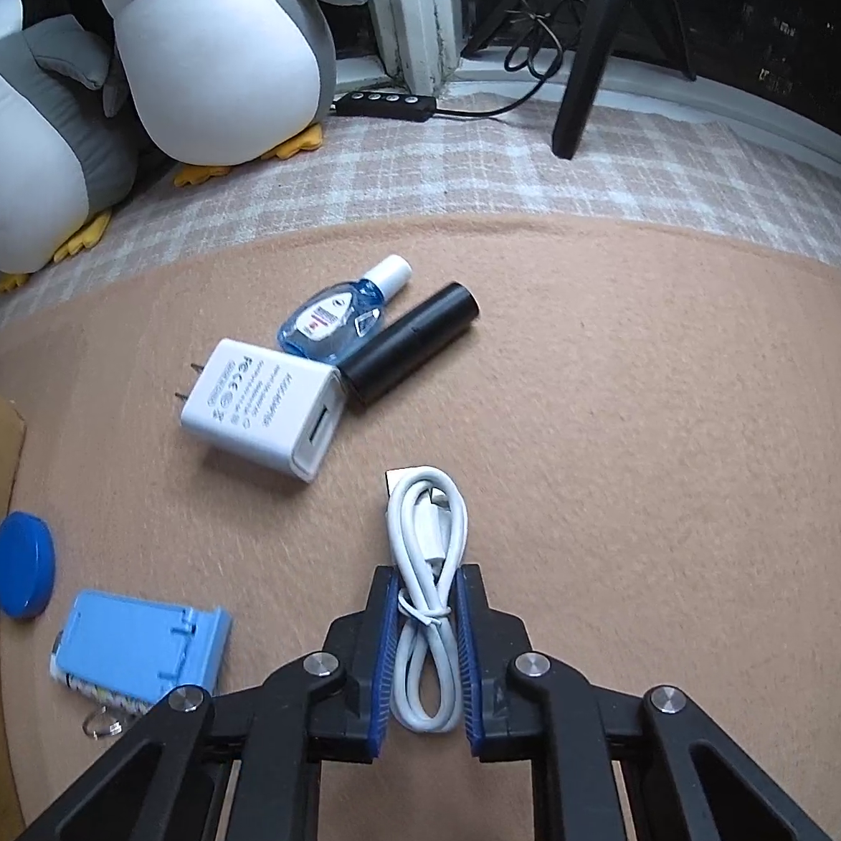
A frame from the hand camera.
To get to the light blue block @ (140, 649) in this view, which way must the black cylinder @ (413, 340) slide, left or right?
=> left
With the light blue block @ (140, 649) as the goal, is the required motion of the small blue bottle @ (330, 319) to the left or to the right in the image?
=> left
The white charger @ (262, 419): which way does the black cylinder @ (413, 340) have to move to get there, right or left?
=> left
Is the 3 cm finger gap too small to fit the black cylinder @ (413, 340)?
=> no
